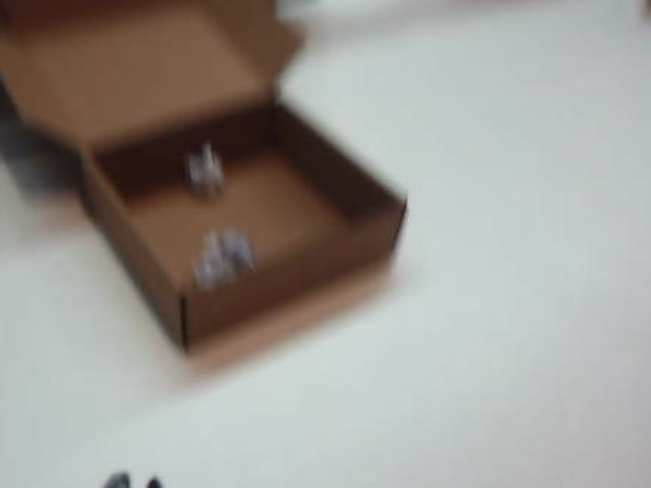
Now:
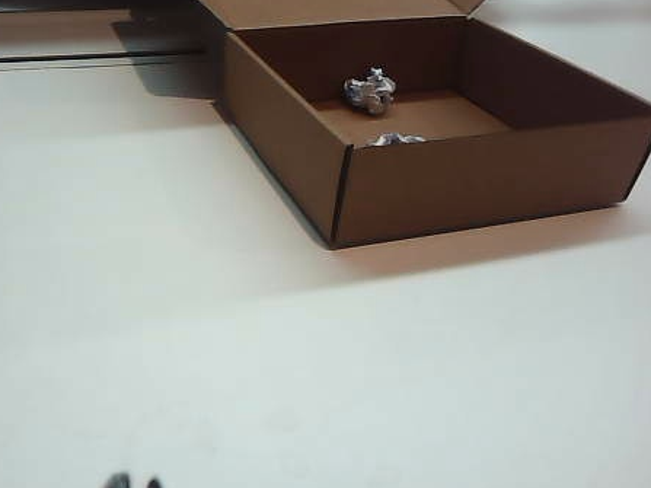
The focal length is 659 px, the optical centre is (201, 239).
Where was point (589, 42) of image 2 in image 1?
[385, 67]
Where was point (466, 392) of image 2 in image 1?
[277, 463]
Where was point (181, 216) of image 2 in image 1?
[66, 336]
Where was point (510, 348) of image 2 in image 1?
[307, 418]
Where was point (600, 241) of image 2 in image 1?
[374, 300]
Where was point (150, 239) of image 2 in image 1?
[45, 367]
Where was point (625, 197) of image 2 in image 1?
[393, 247]
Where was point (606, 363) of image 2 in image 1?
[369, 416]
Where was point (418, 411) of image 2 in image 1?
[245, 487]
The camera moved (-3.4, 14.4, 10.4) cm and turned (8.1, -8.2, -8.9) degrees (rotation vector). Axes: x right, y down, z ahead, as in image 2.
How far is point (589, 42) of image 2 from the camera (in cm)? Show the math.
Same point in image 1: (385, 67)
Lens distortion: small
With the camera's turn undone = (385, 67) rotated by (-8.1, 8.2, 8.9) degrees = (504, 195)
Disparity in y = 195 - 42 = 153 px
Pixels from centre = 195 - 239 = -44 px
Depth = (focal length · move down - pixels from centre · move ahead) / disparity = (659 · 14.4 - (-44) · 10.4) / 153 = (9489.6 - (-457.6)) / 153 = 9947.2 / 153 = 65.0 cm
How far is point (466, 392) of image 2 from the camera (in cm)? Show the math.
Same point in image 1: (277, 463)
Lens distortion: small
With the camera's turn undone = (277, 463) rotated by (-8.1, 8.2, 8.9) degrees = (336, 598)
Disparity in y = 598 - 392 = 206 px
Pixels from centre = 598 - 239 = 359 px
Depth = (focal length · move down - pixels from centre · move ahead) / disparity = (659 · 14.4 - 359 · 10.4) / 206 = (9489.6 - 3733.6) / 206 = 5756 / 206 = 27.9 cm
